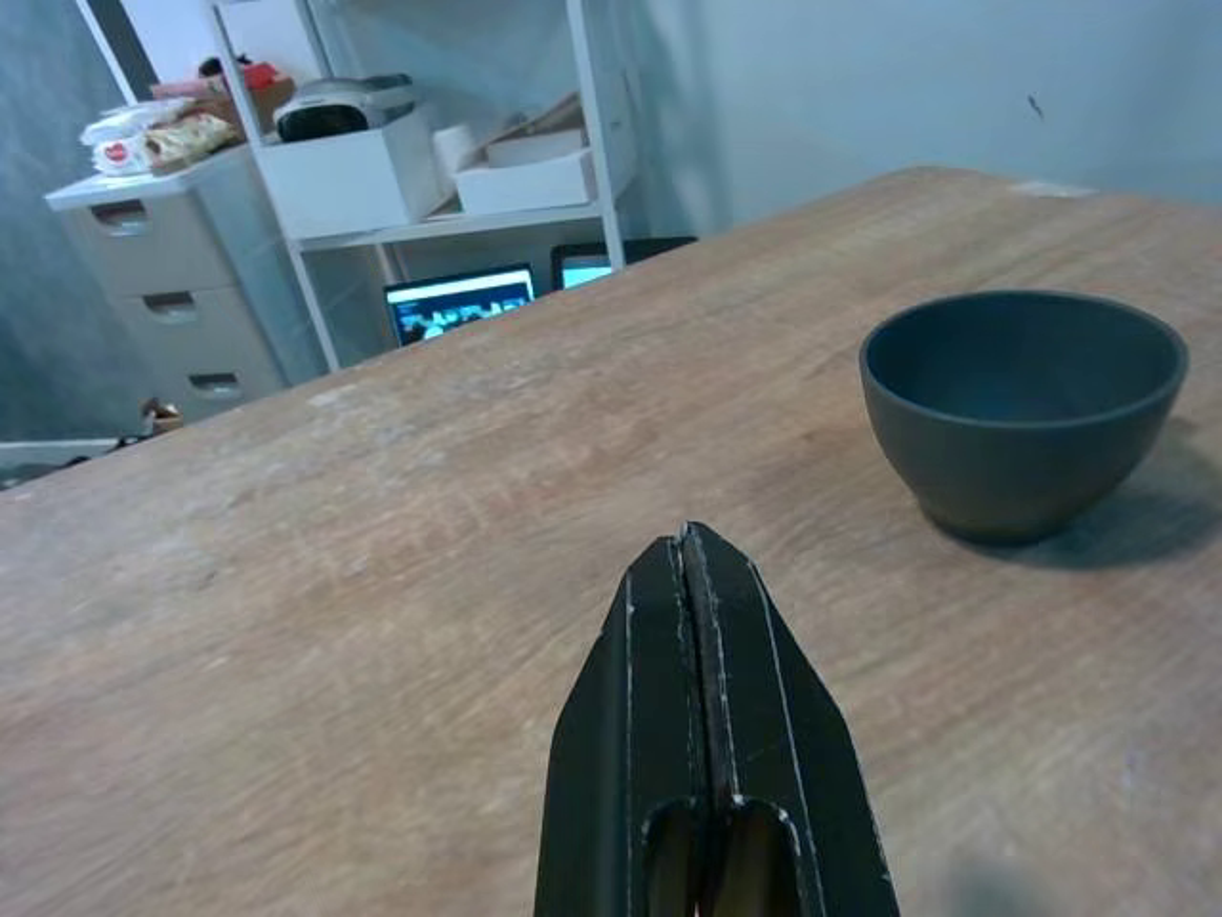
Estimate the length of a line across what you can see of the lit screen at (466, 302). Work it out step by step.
Real span ≈ 26.5 cm
Edge pixels: (390, 316), (535, 290)
Span in pixels = √((535 - 390)² + (316 - 290)²) = 147 px
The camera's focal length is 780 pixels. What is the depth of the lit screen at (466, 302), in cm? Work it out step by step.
Depth = focal length · real span / span in pixels = 780 · 26.5 / 147 = 140.6 cm
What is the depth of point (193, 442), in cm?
46.1
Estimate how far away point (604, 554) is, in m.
0.30
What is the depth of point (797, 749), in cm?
6.9
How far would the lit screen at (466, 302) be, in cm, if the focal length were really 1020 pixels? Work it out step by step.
Depth = focal length · real span / span in pixels = 1020 · 26.5 / 147 = 183.9 cm
